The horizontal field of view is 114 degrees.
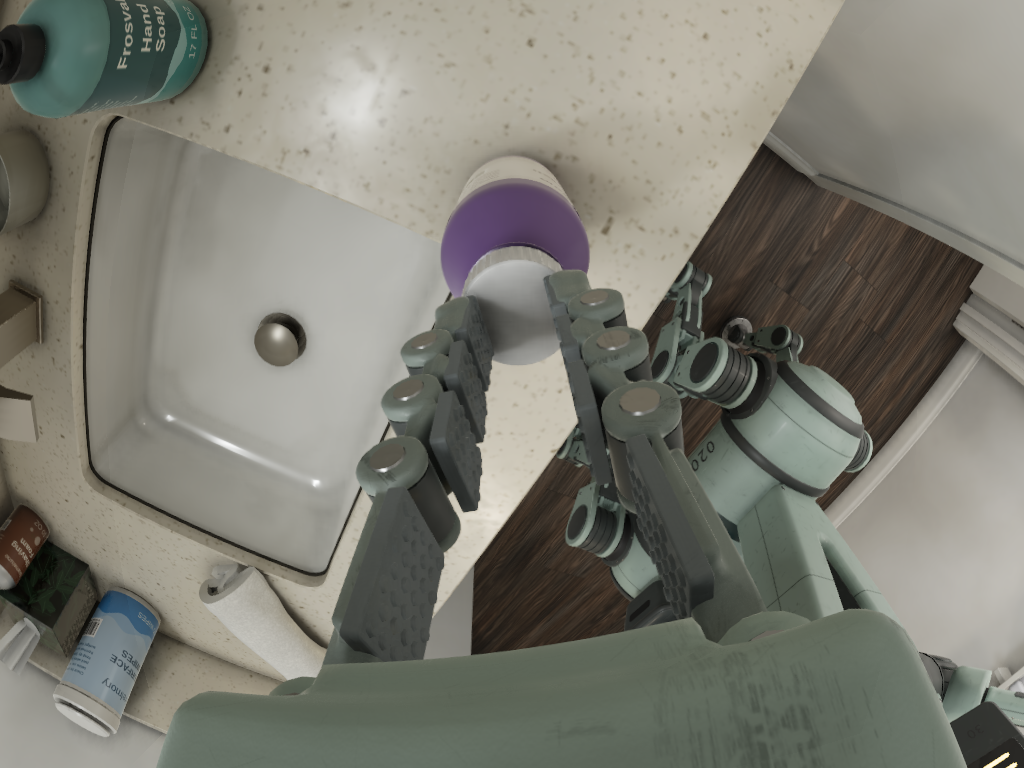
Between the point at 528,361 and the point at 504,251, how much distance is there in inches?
1.49

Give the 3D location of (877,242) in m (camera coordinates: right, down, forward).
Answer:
(1.020, -0.395, 1.154)

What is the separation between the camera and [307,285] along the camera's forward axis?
1.677 ft

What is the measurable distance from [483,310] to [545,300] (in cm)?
2.0

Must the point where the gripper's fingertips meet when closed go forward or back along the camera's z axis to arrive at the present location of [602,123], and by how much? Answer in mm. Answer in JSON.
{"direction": "forward", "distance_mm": 153}

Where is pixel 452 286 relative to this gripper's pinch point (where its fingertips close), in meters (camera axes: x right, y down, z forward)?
(-0.027, -0.029, 0.064)

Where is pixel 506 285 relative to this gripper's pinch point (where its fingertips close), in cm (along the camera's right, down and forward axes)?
(-0.4, -1.9, 1.1)

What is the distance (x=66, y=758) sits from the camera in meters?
0.398

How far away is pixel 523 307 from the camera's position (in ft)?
0.539

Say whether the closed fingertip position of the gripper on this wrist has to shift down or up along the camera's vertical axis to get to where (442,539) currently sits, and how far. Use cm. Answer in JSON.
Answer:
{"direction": "down", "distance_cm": 4.4}

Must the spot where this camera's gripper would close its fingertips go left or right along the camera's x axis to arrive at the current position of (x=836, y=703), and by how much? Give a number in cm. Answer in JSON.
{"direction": "right", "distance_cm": 2.4}

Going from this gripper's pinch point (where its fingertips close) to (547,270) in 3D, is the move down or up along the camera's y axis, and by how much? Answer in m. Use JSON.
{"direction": "up", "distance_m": 0.024}

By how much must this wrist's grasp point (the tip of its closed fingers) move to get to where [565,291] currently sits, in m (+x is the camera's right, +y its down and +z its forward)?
(0.013, -0.014, -0.008)

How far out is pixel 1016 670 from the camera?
0.755 m

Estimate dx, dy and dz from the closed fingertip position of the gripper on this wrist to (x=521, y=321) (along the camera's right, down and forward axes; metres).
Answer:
(0.001, -0.009, 0.017)

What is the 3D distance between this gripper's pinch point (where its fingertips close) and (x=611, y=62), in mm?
241

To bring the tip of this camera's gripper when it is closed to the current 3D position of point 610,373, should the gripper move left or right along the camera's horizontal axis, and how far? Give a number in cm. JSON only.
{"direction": "right", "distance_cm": 1.8}

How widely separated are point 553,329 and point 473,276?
3.1 centimetres

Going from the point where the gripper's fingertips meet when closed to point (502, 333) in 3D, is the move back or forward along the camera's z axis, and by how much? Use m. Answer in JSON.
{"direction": "forward", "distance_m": 0.020}

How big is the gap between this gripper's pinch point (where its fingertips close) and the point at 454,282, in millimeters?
70
